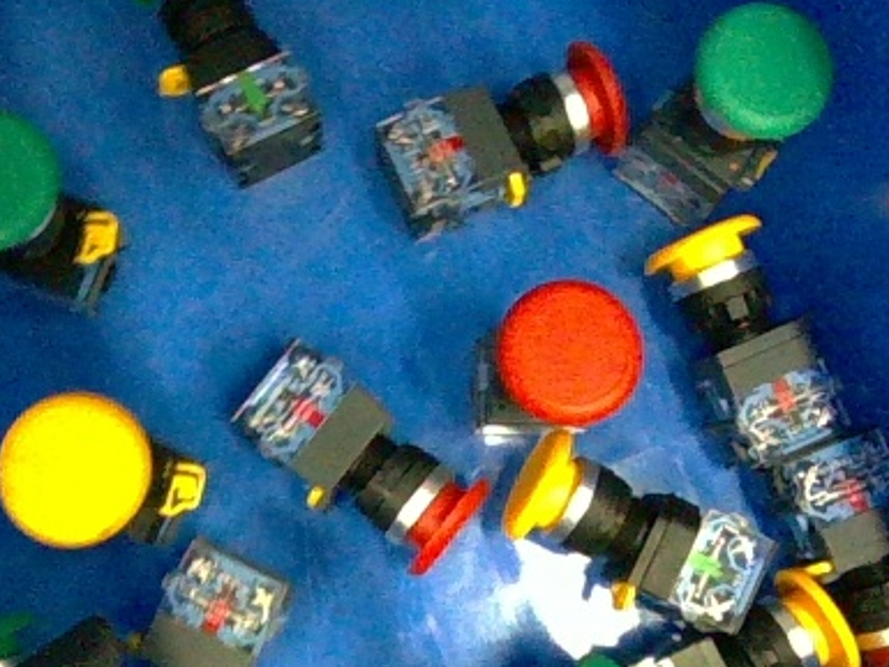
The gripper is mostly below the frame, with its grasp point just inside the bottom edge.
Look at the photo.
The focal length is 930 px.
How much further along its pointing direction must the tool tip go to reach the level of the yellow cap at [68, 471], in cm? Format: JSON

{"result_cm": 12.1}

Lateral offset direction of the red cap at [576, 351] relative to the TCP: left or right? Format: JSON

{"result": "right"}

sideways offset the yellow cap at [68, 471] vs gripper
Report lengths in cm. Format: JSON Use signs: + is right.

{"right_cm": -9.4}

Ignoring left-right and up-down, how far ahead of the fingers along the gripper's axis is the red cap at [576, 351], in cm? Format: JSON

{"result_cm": 14.2}

